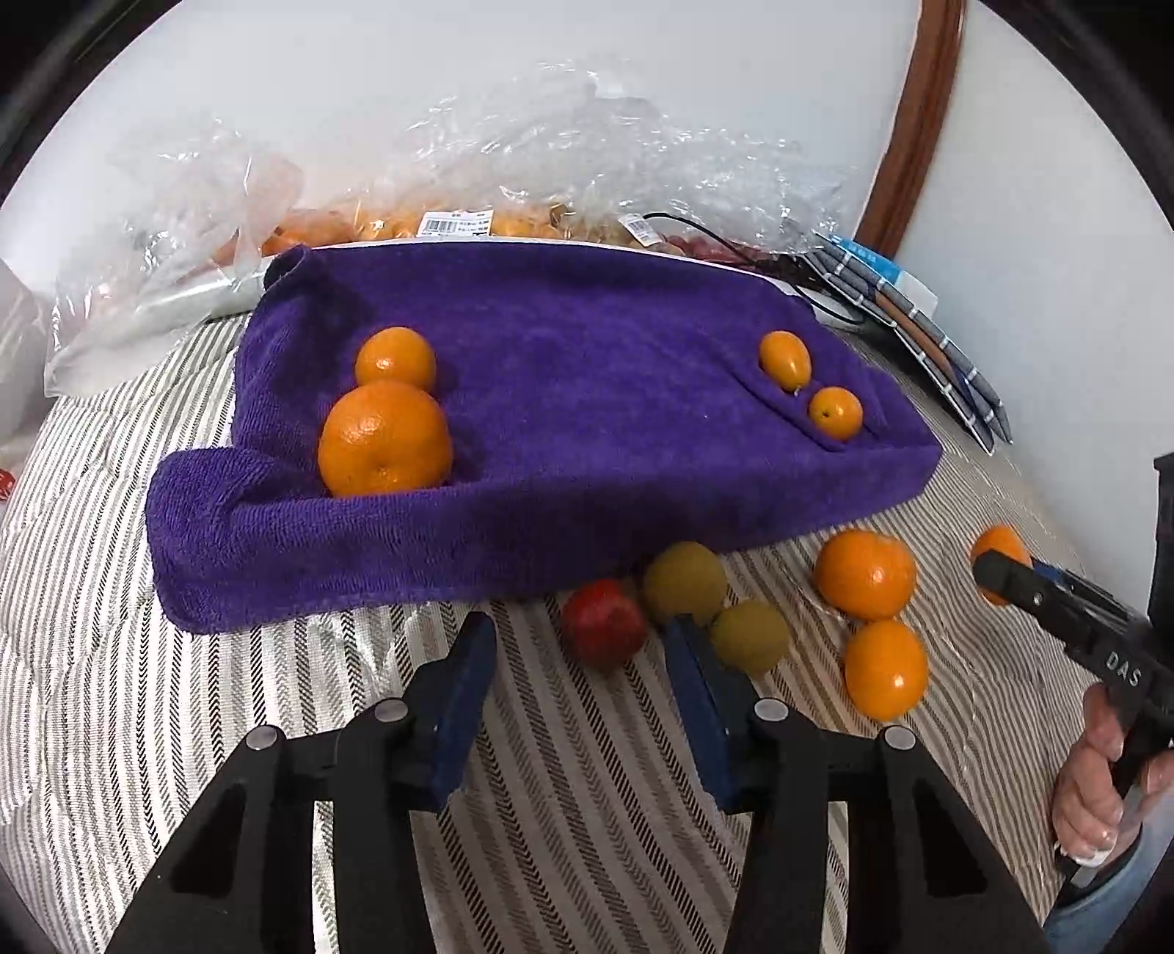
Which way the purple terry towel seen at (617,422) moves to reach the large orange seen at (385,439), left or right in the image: left.
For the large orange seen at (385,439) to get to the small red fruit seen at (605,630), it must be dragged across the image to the right.
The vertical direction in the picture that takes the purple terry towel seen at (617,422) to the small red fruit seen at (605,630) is down.
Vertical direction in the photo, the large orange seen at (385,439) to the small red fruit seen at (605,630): down.
